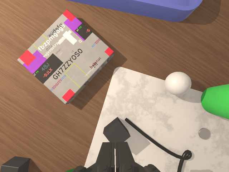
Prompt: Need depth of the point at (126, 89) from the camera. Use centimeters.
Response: 22.1 cm

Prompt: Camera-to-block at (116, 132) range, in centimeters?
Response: 18.6 cm

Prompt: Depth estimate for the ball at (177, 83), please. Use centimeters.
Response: 18.5 cm

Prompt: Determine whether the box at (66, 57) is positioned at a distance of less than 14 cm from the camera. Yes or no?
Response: no

